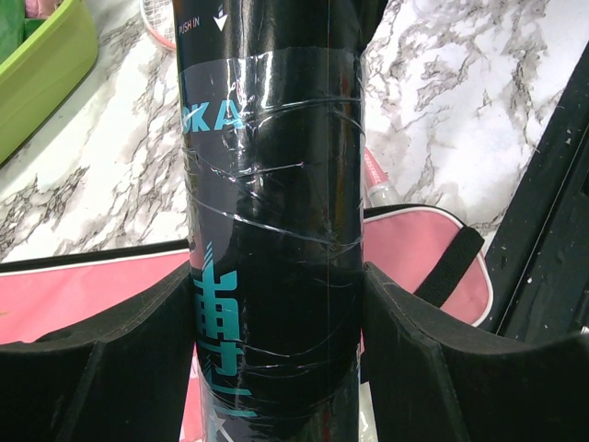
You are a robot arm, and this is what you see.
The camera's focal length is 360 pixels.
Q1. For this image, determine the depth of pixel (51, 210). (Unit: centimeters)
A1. 35.7

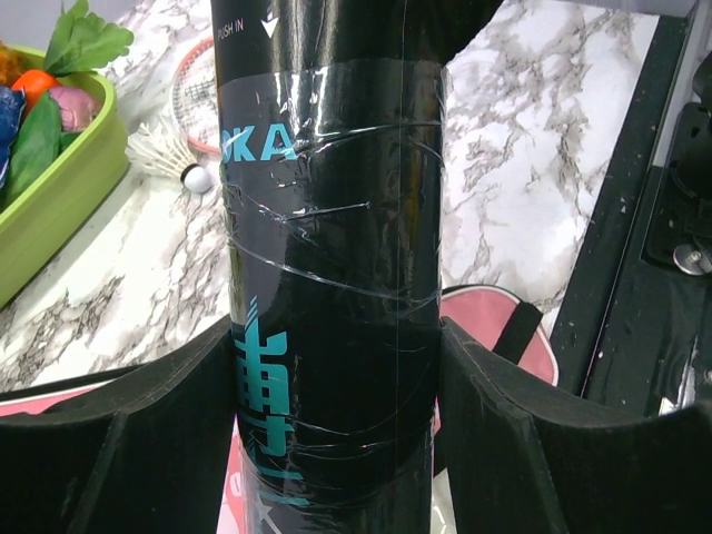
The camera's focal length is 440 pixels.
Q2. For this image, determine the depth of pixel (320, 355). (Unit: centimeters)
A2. 10.6

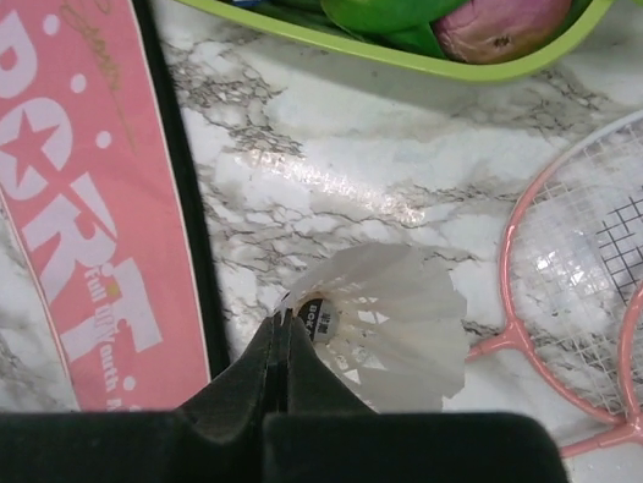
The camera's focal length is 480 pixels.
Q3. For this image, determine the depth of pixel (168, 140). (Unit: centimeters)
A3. 40.8

